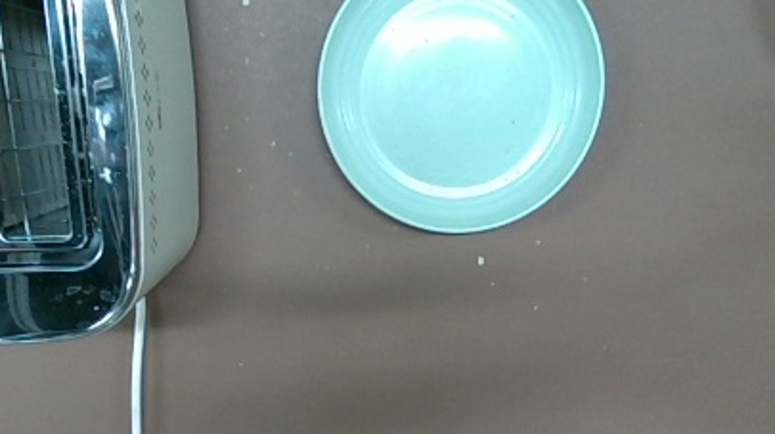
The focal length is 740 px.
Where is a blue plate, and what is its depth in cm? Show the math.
Location: (462, 64)
Edge pixels: (318, 85), (603, 85)
Size in the image = 603 - 318 = 285 px
True size ≈ 19.9 cm
Distance from the camera = focal length · true size / size in the image = 740 · 19.9 / 285 = 51.7 cm
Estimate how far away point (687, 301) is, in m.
0.578
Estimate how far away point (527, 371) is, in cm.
59.0
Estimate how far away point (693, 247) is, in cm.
56.7
